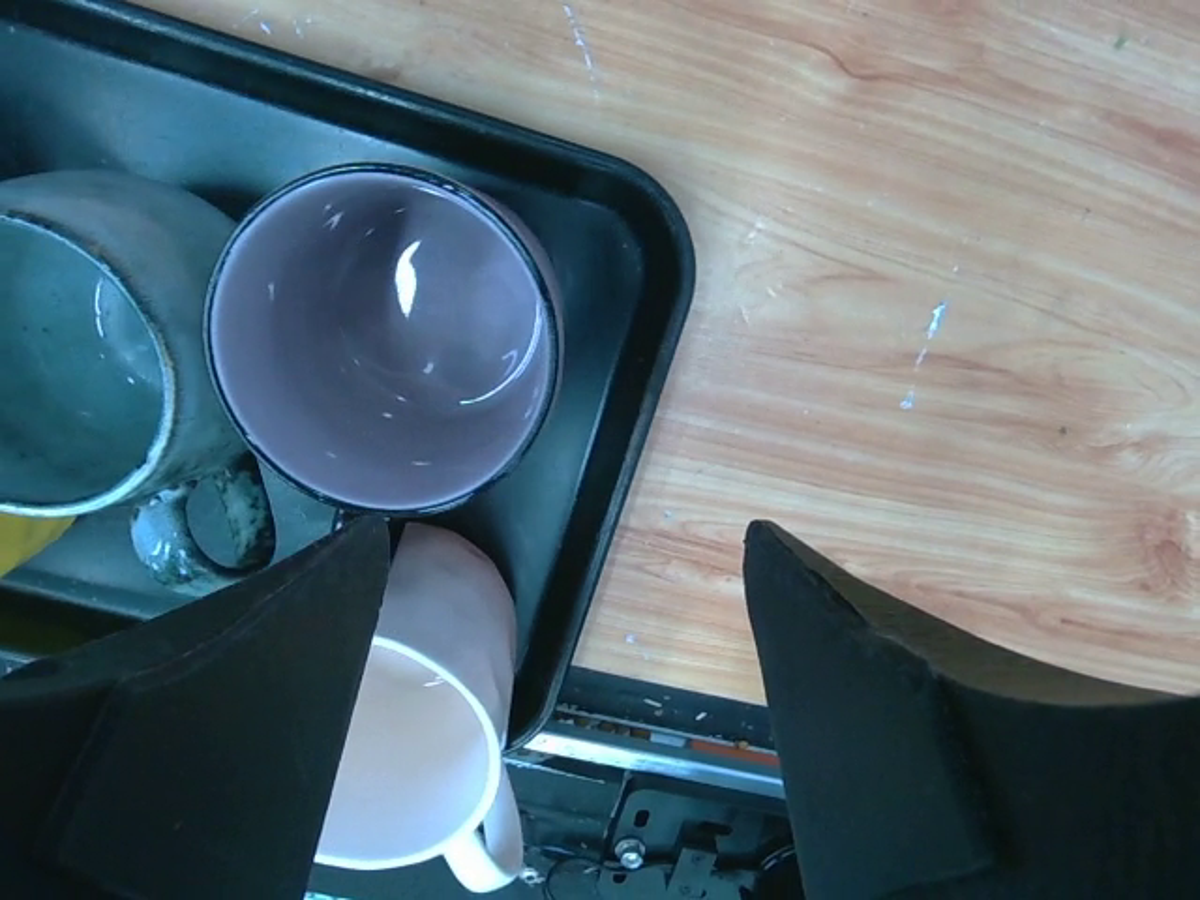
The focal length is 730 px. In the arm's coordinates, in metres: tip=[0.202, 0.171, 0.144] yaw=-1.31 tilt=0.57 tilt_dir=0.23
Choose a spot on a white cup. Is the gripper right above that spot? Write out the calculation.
White cup: pixel (422, 792)
Where the gripper would land: (569, 396)
Gap right in the image ≈ -0.049 m
Gap up in the image ≈ -0.122 m
Image right, in the arm's axes = (cos(yaw), sin(yaw)) = (cos(-1.31), sin(-1.31)) = (0.258, -0.966)
Image up, in the arm's axes = (-sin(yaw), cos(yaw)) = (0.966, 0.258)
Move = gap right × image right + gap up × image up = -0.049 × (0.258, -0.966) + (-0.122) × (0.966, 0.258) = (-0.130, 0.016) m
New position = tip + move = (0.202, 0.171) + (-0.130, 0.016) = (0.072, 0.187) m
Length of the move = √((-0.130)² + 0.016²) = 0.131 m
Lined up (within 0.02 m)? 0.131 ≥ 0.02, so no
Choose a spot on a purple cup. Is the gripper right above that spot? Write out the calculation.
Purple cup: pixel (381, 323)
Where the gripper would land: (569, 396)
Gap right in the image ≈ -0.066 m
Gap up in the image ≈ 0.028 m
Image right, in the arm's axes = (cos(yaw), sin(yaw)) = (cos(-1.31), sin(-1.31)) = (0.258, -0.966)
Image up, in the arm's axes = (-sin(yaw), cos(yaw)) = (0.966, 0.258)
Move = gap right × image right + gap up × image up = -0.066 × (0.258, -0.966) + 0.028 × (0.966, 0.258) = (0.010, 0.071) m
New position = tip + move = (0.202, 0.171) + (0.010, 0.071) = (0.212, 0.242) m
Length of the move = √(0.010² + 0.071²) = 0.072 m
Lined up (within 0.02 m)? 0.072 ≥ 0.02, so no
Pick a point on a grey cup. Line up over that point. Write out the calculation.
Grey cup: pixel (115, 420)
Where the gripper would land: (569, 396)
Gap right in the image ≈ -0.154 m
Gap up in the image ≈ -0.001 m
Image right, in the arm's axes = (cos(yaw), sin(yaw)) = (cos(-1.31), sin(-1.31)) = (0.258, -0.966)
Image up, in the arm's axes = (-sin(yaw), cos(yaw)) = (0.966, 0.258)
Move = gap right × image right + gap up × image up = -0.154 × (0.258, -0.966) + (-0.001) × (0.966, 0.258) = (-0.041, 0.149) m
New position = tip + move = (0.202, 0.171) + (-0.041, 0.149) = (0.161, 0.320) m
Length of the move = √((-0.041)² + 0.149²) = 0.155 m
Lined up already (within 0.02 m)? 0.155 ≥ 0.02, so no
